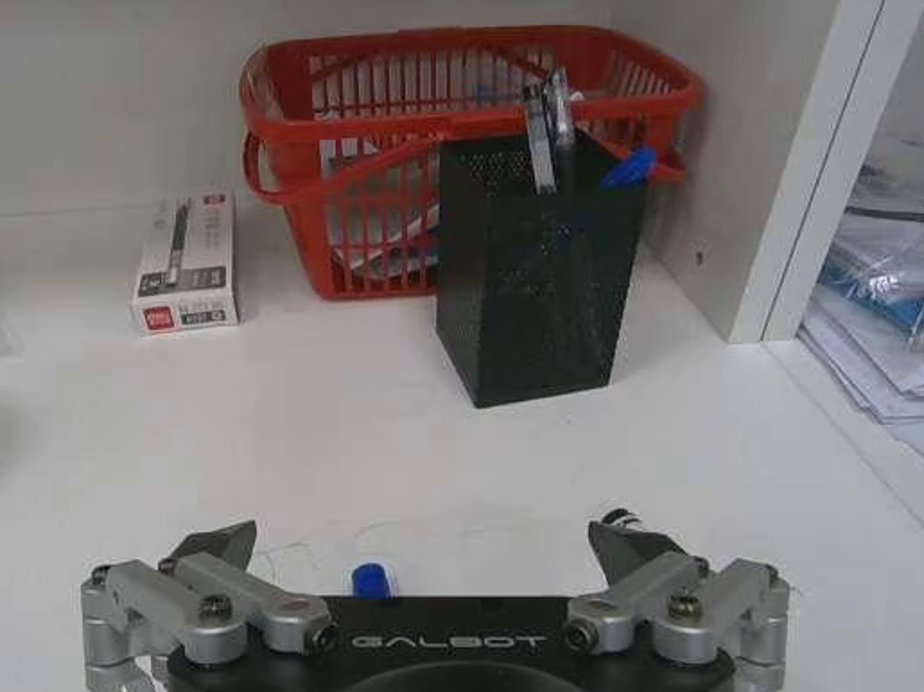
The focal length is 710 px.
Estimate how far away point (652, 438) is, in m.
0.326
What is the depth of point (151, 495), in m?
0.308
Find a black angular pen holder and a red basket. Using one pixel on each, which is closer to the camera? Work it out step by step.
Black angular pen holder: pixel (535, 266), depth ≈ 30.3 cm
Red basket: pixel (411, 90), depth ≈ 50.0 cm
Depths: 30.3 < 50.0
Answer: black angular pen holder
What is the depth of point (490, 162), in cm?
34.3
